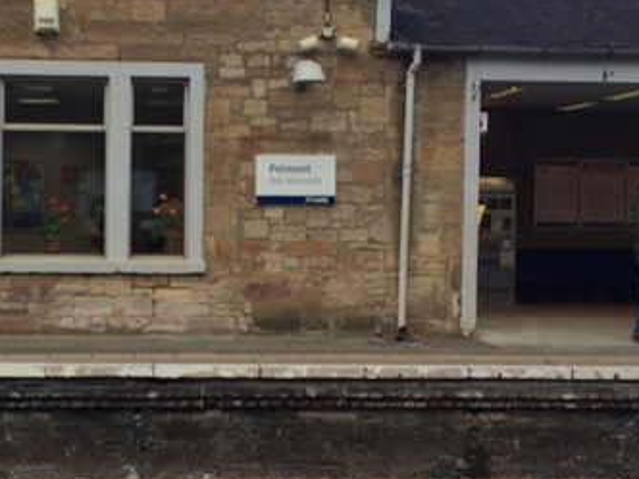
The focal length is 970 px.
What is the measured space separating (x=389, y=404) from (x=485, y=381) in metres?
0.89

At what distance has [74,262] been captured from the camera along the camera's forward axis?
1078 centimetres

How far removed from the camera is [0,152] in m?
10.8

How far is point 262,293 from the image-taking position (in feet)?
36.4

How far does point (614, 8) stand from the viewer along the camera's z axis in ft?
41.7

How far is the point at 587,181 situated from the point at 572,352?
534 cm

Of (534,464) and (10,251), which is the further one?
(10,251)

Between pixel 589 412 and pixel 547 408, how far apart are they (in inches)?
15.3

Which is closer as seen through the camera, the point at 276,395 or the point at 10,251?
the point at 276,395

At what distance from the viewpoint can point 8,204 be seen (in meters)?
10.9

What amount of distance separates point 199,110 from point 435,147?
275 cm

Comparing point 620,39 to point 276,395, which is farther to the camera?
point 620,39

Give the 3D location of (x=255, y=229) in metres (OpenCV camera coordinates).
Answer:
(-0.74, -0.11, 11.06)

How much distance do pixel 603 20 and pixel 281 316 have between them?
535cm

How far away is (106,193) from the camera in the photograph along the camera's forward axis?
11.0 meters

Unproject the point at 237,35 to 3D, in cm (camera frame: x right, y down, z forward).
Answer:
(-93, -231, 1095)

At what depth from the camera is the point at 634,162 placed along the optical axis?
50.3 ft

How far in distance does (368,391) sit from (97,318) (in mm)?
3738

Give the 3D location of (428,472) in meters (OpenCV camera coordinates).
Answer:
(0.92, 2.02, 8.71)

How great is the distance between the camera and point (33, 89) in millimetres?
10761

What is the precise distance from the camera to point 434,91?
11377mm
